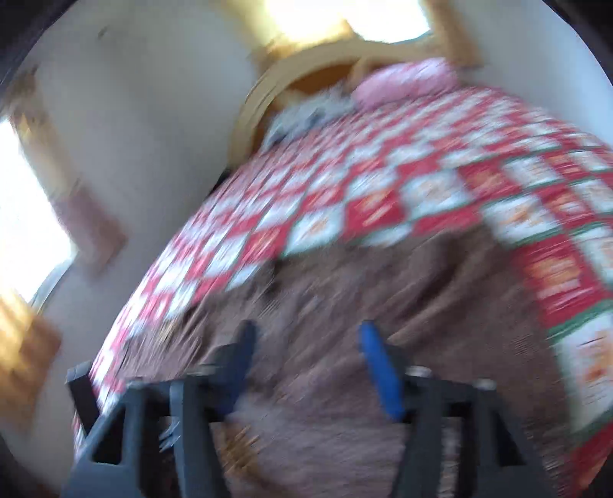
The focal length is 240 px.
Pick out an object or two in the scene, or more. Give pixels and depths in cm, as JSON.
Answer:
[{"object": "brown sweater", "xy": [345, 441], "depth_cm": 12.3}]

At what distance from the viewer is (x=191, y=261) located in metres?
0.532

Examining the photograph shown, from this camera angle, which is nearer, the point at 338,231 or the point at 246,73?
the point at 338,231

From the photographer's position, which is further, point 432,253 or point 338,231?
point 338,231

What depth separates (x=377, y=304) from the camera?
196 millimetres

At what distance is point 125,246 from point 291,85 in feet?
5.193

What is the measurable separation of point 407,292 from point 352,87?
156.1 centimetres

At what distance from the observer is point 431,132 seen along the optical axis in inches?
17.40

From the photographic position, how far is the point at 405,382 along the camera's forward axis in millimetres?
65

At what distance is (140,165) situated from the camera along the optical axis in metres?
1.418

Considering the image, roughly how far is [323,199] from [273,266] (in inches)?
6.75

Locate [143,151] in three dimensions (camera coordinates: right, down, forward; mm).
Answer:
(-1380, -942, 1450)

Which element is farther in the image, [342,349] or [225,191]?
[225,191]

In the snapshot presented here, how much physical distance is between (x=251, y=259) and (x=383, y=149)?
1.235 ft

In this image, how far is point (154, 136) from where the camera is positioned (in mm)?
1555

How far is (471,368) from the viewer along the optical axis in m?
0.112

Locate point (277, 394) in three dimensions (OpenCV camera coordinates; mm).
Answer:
(-26, 111, 177)

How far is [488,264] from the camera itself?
150 mm
